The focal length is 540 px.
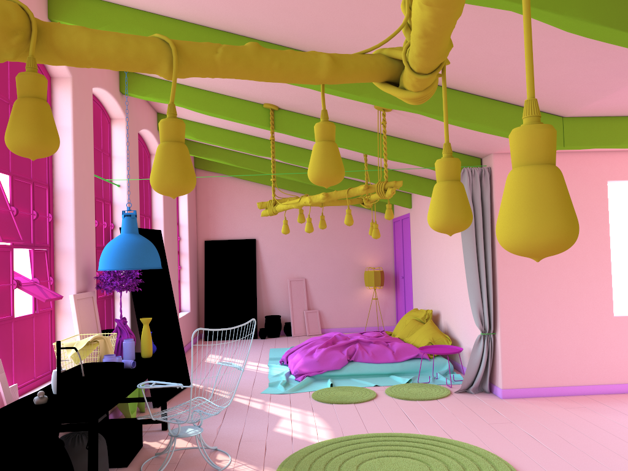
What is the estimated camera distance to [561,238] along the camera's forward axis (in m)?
0.67

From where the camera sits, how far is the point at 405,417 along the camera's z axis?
5.85 metres

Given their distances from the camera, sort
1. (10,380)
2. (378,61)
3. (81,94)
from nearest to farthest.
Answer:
(378,61) < (10,380) < (81,94)

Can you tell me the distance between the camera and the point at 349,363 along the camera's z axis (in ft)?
25.8

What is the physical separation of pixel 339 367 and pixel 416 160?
10.2 feet

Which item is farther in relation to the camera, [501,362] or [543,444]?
[501,362]

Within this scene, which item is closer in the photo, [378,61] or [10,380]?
[378,61]

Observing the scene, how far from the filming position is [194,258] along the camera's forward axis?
11892 mm

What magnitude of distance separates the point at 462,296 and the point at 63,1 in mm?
6016

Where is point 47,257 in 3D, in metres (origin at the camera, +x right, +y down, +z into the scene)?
(-2.45, 0.14, 5.00)

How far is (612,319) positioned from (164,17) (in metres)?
5.98

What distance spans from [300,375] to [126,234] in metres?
3.99

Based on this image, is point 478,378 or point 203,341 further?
point 203,341

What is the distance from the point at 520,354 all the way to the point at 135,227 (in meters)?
4.63

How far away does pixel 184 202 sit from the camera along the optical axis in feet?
36.9

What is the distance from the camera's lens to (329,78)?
141 cm

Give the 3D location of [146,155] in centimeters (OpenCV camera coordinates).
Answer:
(-270, -139, 877)

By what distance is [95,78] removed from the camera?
578cm

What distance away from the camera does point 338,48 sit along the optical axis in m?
4.51

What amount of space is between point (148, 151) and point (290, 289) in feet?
15.4

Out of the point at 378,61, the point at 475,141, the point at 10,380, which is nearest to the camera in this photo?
the point at 378,61

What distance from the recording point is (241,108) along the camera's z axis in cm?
672

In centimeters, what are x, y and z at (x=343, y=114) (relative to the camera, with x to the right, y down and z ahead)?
(34, -149, 637)
